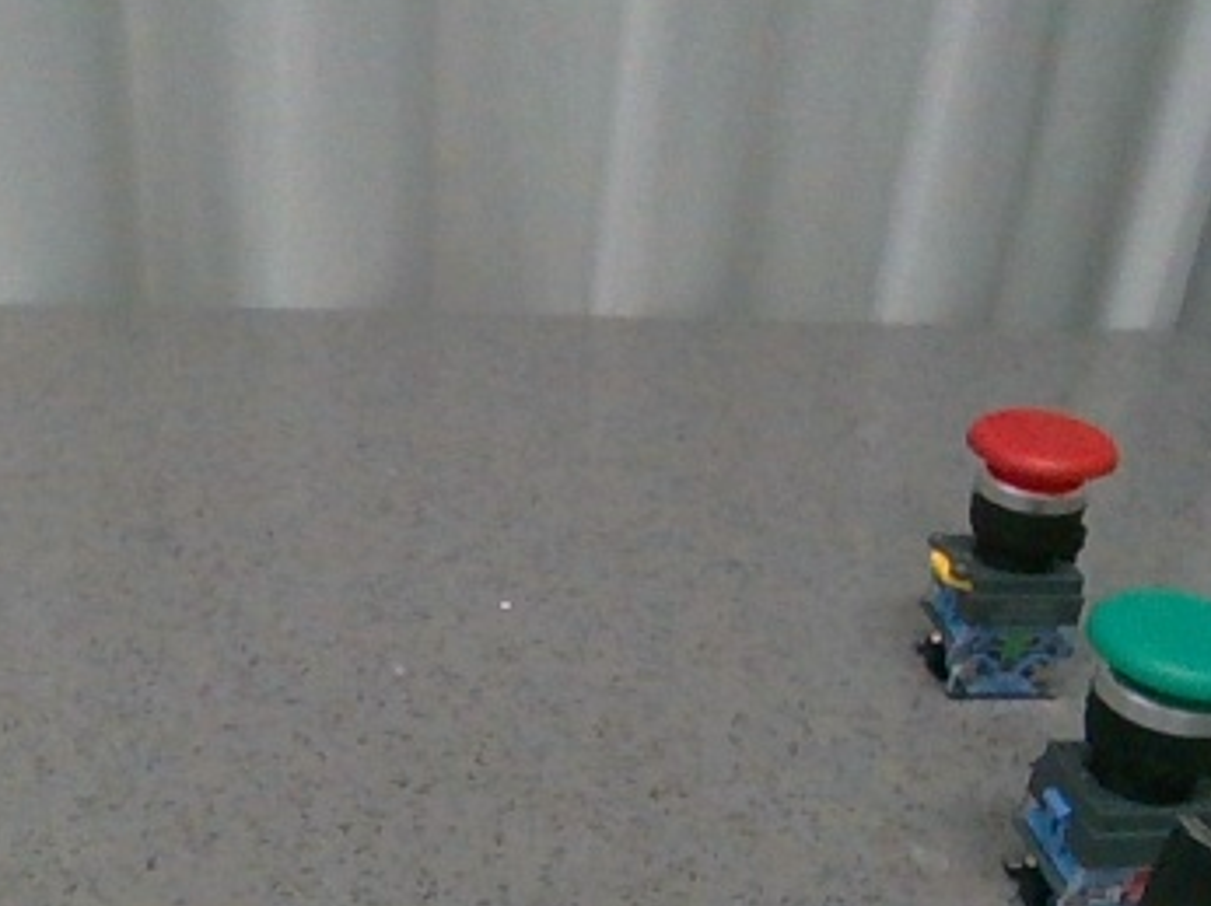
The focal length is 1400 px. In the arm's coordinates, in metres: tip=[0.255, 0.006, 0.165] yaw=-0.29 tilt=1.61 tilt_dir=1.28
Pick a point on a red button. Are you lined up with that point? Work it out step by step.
Red button: at (1030, 449)
Where the gripper would land if lowered straight down: below the picture
Gap right in the picture: about 0.154 m
Gap up in the picture: about 0.262 m
Picture right, in the arm's axes = (cos(yaw), sin(yaw)) = (cos(-0.29), sin(-0.29)) = (0.958, -0.286)
Picture up, in the arm's axes = (-sin(yaw), cos(yaw)) = (0.286, 0.958)
Move = gap right * picture right + gap up * picture up = 0.154 * (0.958, -0.286) + 0.262 * (0.286, 0.958) = (0.222, 0.207) m
Goal = tip + move = (0.255, 0.006) + (0.222, 0.207) = (0.477, 0.213) m
Length of the move = sqrt(0.222^2 + 0.207^2) = 0.304 m
Lined up (within 0.02 m)? 0.304 >= 0.02, so no
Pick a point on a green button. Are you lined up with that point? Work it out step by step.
Green button: at (1177, 645)
Where the gripper would land if lowered straight down: below the picture
Gap right in the picture: about 0.147 m
Gap up in the picture: about 0.164 m
Picture right, in the arm's axes = (cos(yaw), sin(yaw)) = (cos(-0.29), sin(-0.29)) = (0.958, -0.286)
Picture up, in the arm's axes = (-sin(yaw), cos(yaw)) = (0.286, 0.958)
Move = gap right * picture right + gap up * picture up = 0.147 * (0.958, -0.286) + 0.164 * (0.286, 0.958) = (0.188, 0.115) m
Goal = tip + move = (0.255, 0.006) + (0.188, 0.115) = (0.443, 0.121) m
Length of the move = sqrt(0.188^2 + 0.115^2) = 0.220 m
Lined up (within 0.02 m)? 0.220 >= 0.02, so no
